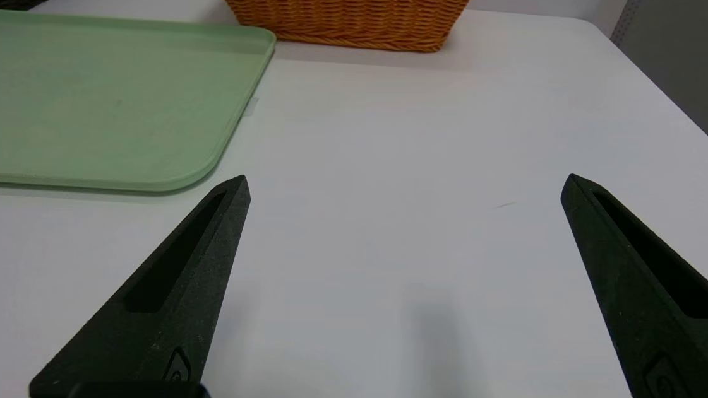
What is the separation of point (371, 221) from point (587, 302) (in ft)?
0.424

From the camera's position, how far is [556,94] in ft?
1.284

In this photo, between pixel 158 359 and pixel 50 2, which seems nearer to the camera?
pixel 158 359

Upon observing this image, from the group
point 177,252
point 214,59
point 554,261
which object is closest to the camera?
point 177,252

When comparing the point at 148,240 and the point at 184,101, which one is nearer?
the point at 148,240

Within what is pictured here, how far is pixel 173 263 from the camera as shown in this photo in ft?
0.287

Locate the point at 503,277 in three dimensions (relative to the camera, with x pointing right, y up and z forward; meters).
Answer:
(0.084, -0.044, 0.226)

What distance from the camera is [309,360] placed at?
0.189 m

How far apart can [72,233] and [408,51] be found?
35.8 centimetres

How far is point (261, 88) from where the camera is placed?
1.245 feet

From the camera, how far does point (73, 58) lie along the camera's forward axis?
406 millimetres

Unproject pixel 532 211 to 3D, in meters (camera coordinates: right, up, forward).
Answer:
(0.118, -0.008, 0.267)

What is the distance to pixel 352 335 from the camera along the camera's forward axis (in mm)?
199

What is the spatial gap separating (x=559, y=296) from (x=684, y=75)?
26.68 inches

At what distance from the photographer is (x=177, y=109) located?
344 millimetres

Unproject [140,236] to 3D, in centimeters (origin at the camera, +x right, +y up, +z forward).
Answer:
(-12.5, -2.2, 24.3)

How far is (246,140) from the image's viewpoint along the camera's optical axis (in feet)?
1.040

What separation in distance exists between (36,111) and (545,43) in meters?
0.522

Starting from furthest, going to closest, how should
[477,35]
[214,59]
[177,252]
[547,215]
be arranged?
[477,35]
[214,59]
[547,215]
[177,252]

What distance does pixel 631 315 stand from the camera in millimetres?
82

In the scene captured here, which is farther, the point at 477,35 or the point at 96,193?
the point at 477,35

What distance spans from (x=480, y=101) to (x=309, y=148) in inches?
6.74

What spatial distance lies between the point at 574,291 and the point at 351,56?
324 mm
